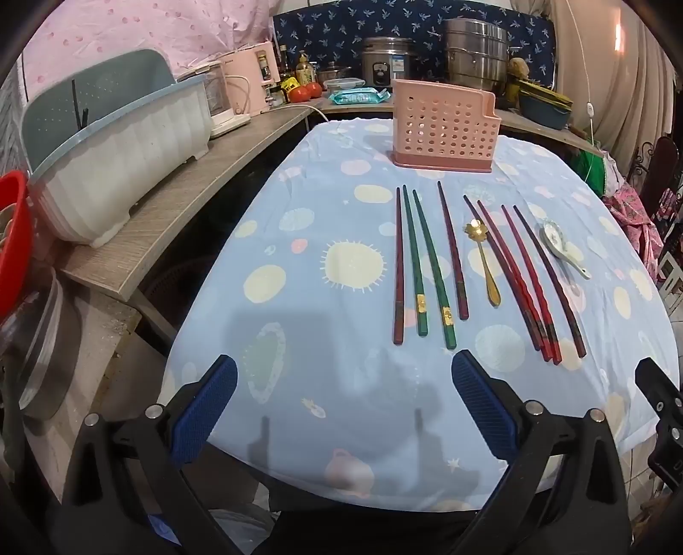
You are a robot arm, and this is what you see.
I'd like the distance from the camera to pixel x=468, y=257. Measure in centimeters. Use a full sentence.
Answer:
From the viewpoint of this photo, pixel x=468, y=257 is 25.9 cm away.
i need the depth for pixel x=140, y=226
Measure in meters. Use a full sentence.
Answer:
The distance between the lens and pixel x=140, y=226 is 0.293 m.
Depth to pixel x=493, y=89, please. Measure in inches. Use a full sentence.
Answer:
From where the picture was taken, pixel x=493, y=89 is about 27.2 in away.
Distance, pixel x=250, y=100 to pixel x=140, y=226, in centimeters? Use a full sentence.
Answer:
A string stretched from pixel x=250, y=100 to pixel x=140, y=226 would measure 58.2 cm.
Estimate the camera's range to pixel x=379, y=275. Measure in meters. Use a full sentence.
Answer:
From the viewpoint of this photo, pixel x=379, y=275 is 0.253 m away.
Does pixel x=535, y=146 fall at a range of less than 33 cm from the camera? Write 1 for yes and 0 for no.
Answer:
0
